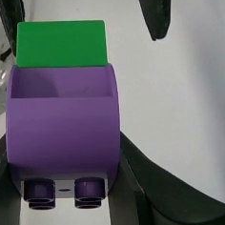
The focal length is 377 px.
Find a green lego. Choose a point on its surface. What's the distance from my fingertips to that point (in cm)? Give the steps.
Where the fingertips would meet: pixel (64, 138), depth ≈ 14.9 cm
Green lego: pixel (60, 45), depth ≈ 13.2 cm
Forward = object depth - fingertip depth = 13.2 - 14.9 = -1.7 cm
Right of the fingertips ≈ -0.1 cm
Down from the fingertips ≈ -3.5 cm
Straight-line distance = sqrt(forward^2 + right^2 + down^2) = sqrt((-1.7)^2 + (-0.1)^2 + (-3.5)^2) = 3.9 cm
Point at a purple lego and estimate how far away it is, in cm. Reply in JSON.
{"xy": [62, 125], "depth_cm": 10.5}
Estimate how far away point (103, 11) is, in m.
0.548
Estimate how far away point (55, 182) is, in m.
0.113
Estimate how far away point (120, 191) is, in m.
0.104
